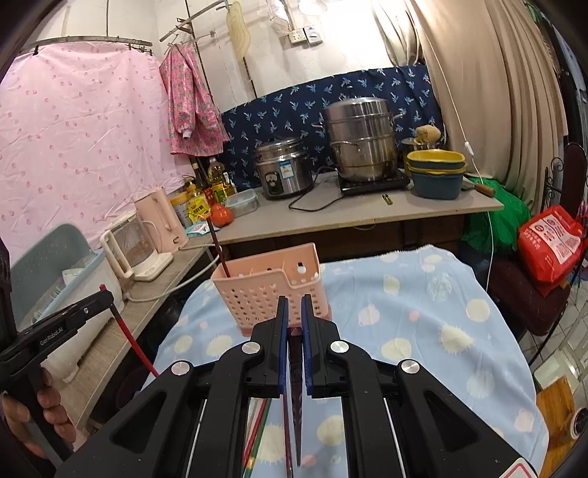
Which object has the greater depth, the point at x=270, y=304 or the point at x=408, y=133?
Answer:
The point at x=408, y=133
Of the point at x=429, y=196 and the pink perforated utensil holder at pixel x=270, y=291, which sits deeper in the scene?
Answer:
The point at x=429, y=196
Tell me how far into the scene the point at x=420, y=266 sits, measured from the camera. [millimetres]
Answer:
Approx. 420 mm
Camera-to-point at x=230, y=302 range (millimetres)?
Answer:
Approx. 395 mm
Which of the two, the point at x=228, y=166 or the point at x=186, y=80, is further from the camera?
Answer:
The point at x=228, y=166
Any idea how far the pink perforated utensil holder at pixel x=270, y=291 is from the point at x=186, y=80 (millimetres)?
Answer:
Approx. 1210 mm
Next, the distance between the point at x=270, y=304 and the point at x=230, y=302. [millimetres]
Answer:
Approx. 75 mm
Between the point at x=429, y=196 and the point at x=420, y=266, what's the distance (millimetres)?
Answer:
Approx. 400 mm
